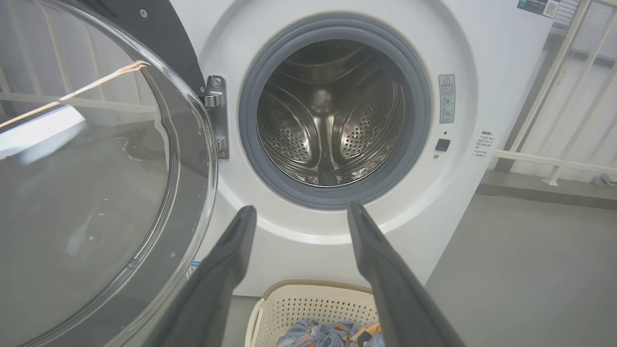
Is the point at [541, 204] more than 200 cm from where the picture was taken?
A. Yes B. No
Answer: B. No
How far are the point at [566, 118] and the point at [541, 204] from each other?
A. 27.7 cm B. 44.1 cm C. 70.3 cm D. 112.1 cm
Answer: B. 44.1 cm
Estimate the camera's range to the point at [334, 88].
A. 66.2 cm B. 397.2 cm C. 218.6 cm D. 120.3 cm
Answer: A. 66.2 cm
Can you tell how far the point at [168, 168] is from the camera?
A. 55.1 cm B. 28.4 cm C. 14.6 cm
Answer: B. 28.4 cm
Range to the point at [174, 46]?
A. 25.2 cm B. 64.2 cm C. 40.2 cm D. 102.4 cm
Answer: A. 25.2 cm
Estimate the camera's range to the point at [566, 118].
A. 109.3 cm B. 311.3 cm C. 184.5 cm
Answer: A. 109.3 cm
